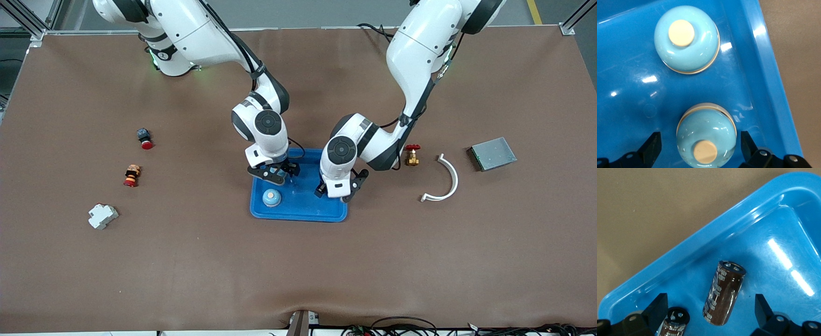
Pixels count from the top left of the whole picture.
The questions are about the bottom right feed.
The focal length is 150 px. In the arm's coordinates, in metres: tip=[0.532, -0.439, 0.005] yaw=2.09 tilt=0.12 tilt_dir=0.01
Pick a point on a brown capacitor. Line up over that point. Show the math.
Brown capacitor: pixel (724, 293)
Going straight down, the gripper lands at: (711, 301)
Error right in the picture ≈ 0.016 m
Error up in the picture ≈ 0.021 m
Picture right, in the arm's axes = (cos(yaw), sin(yaw)) = (cos(2.09), sin(2.09)) = (-0.496, 0.868)
Picture up, in the arm's axes = (-sin(yaw), cos(yaw)) = (-0.868, -0.496)
Move = error right · picture right + error up · picture up = 0.016 · (-0.496, 0.868) + 0.021 · (-0.868, -0.496) = (-0.026, 0.003) m
Goal = tip + move = (0.532, -0.439) + (-0.026, 0.003) = (0.506, -0.436) m
Distance to move = √((-0.026)² + 0.003²) = 0.026 m
Lined up already (within 0.02 m)? 0.026 ≥ 0.02, so no
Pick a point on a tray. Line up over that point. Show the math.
Tray: pixel (712, 234)
Going straight down, the gripper lands at: (711, 301)
Error right in the picture ≈ 0.005 m
Error up in the picture ≈ 0.078 m
Picture right, in the arm's axes = (cos(yaw), sin(yaw)) = (cos(2.09), sin(2.09)) = (-0.496, 0.868)
Picture up, in the arm's axes = (-sin(yaw), cos(yaw)) = (-0.868, -0.496)
Move = error right · picture right + error up · picture up = 0.005 · (-0.496, 0.868) + 0.078 · (-0.868, -0.496) = (-0.070, -0.034) m
Goal = tip + move = (0.532, -0.439) + (-0.070, -0.034) = (0.462, -0.473) m
Distance to move = √((-0.070)² + (-0.034)²) = 0.078 m
Lined up already (within 0.02 m)? 0.078 ≥ 0.02, so no
